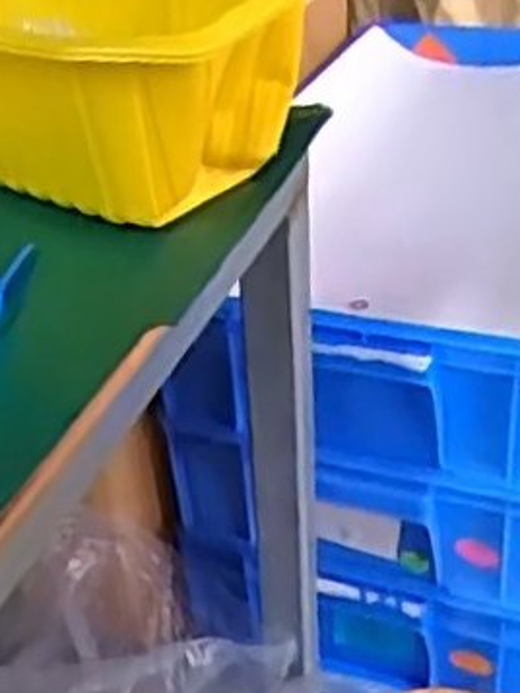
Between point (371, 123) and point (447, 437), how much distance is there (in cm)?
41.8

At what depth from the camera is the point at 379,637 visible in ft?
3.734

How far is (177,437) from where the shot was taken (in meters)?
1.015

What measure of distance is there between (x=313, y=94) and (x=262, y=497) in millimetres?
480

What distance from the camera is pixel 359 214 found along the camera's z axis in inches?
47.60

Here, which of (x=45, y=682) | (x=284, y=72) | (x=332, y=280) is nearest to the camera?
(x=284, y=72)

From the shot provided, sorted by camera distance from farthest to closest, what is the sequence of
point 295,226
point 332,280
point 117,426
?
1. point 332,280
2. point 295,226
3. point 117,426

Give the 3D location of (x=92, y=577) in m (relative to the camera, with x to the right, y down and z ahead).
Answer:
(-0.155, 0.213, 1.053)

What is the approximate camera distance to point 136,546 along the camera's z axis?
1.064 m

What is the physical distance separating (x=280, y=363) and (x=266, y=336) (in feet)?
0.100

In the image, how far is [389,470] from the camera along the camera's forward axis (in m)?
0.963

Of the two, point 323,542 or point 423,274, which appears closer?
point 323,542

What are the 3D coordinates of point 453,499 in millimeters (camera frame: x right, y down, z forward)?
(157, 125, 953)

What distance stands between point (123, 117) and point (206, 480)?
532 millimetres

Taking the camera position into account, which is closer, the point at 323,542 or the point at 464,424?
the point at 464,424

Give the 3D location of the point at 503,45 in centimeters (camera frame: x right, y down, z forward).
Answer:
(27.1, -33.6, 135.3)

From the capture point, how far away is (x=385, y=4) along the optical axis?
5.528 ft

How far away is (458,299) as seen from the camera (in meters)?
1.283

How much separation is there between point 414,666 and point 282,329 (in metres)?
0.449

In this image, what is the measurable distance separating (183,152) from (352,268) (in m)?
0.615

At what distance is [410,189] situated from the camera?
1.230 meters

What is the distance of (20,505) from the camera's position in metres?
0.482

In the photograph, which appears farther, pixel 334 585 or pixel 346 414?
pixel 334 585
